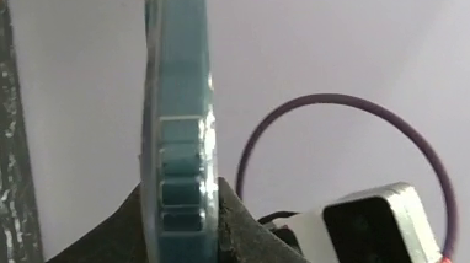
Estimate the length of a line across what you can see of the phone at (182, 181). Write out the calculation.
Real span: about 1.3 cm
Endpoints: (142, 183), (217, 181)
Span in the image = sqrt((217 - 142)^2 + (183 - 181)^2) = 75 px
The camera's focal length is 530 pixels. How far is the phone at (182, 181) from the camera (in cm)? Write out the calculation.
Distance = focal length * real span / span in the image = 530 * 1.3 / 75 = 9.2 cm
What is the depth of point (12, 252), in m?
0.63
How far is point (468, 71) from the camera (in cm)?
76.7
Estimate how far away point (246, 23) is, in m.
0.78
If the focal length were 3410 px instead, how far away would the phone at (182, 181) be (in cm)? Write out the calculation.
Distance = focal length * real span / span in the image = 3410 * 1.3 / 75 = 59.1 cm
